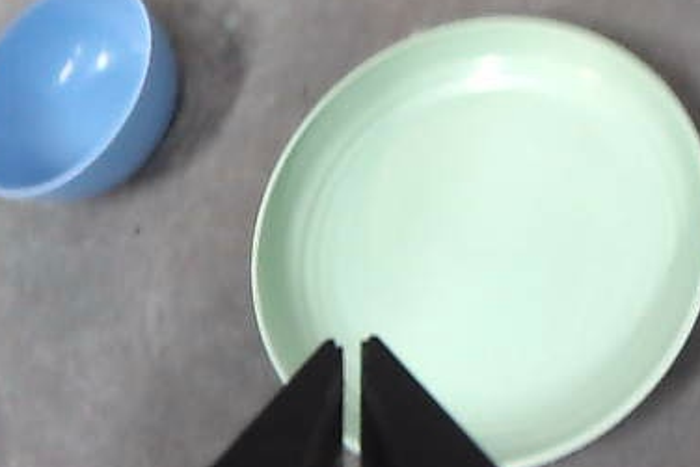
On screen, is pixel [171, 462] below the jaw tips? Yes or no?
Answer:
yes
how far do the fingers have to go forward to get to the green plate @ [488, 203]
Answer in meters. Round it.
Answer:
0.23m
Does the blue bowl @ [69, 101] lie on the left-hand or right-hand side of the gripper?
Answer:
left
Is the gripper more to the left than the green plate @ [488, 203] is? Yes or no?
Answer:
yes
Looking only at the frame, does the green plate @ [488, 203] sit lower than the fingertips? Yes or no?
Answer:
no
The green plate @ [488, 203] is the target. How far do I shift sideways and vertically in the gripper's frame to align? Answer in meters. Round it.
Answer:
right 0.06m and down 0.08m
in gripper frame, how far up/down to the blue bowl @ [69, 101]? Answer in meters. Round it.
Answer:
down 0.08m
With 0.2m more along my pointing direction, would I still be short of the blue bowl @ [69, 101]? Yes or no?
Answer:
yes
